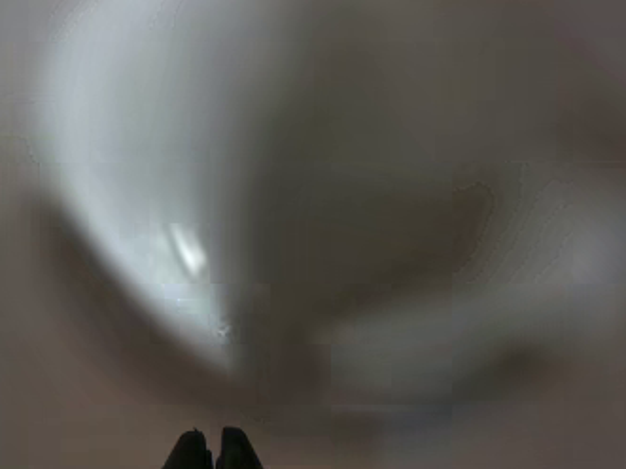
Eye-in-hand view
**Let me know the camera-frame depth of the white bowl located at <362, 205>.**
0.100 m

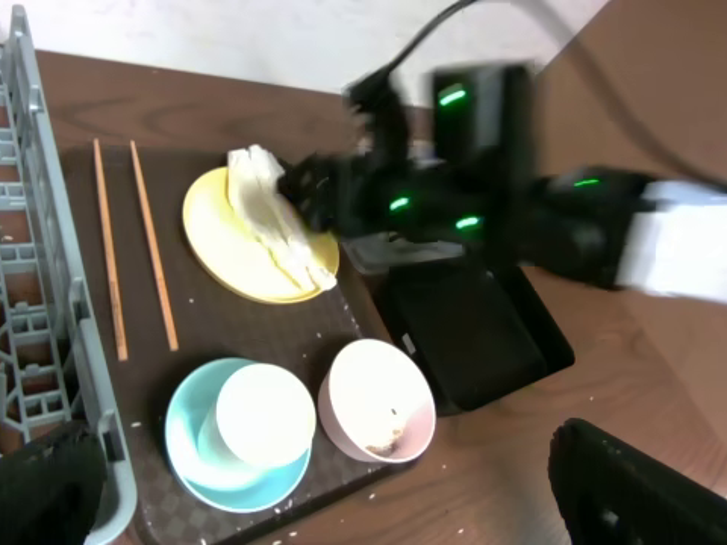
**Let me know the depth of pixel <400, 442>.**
0.488 m

